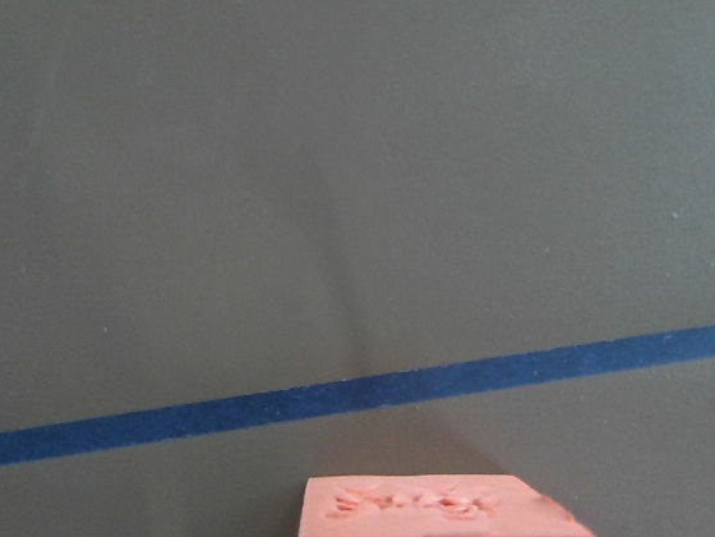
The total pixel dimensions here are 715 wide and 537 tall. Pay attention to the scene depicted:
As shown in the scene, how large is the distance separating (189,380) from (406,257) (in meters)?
0.075

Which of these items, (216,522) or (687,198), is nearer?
(216,522)

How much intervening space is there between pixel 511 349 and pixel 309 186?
0.080 m

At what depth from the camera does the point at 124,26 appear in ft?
0.622

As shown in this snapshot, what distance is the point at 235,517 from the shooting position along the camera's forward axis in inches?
6.69

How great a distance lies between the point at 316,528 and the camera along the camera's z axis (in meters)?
0.126

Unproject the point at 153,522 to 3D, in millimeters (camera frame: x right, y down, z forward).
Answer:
(-59, 73, 169)

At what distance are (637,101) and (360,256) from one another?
10.4 centimetres

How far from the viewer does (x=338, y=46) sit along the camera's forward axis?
19.3 centimetres

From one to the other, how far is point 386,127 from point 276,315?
0.225 ft

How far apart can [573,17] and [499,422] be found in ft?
0.439

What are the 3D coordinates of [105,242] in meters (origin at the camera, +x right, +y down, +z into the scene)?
(-0.077, -0.008, 0.179)

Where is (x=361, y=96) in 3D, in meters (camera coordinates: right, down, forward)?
(0.001, -0.055, 0.191)

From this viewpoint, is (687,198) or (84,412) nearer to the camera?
(84,412)

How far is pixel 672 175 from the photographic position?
0.634 ft

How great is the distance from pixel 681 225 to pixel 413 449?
0.110 meters

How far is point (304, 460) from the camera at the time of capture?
174 mm

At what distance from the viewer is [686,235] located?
191mm

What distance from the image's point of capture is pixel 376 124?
7.47 inches

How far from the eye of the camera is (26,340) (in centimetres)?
17.4

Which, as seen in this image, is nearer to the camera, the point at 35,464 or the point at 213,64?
the point at 35,464
